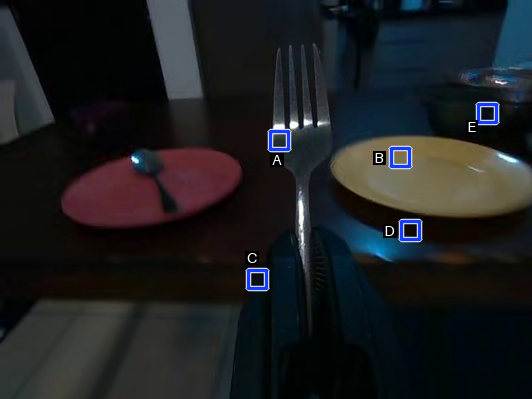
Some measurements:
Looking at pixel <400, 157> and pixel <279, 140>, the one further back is pixel <400, 157>.
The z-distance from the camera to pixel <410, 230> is 303 mm.
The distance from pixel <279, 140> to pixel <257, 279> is 63 mm.
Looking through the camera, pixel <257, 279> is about 80 mm away.
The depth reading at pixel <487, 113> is 448 mm.
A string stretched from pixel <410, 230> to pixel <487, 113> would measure 261 mm.
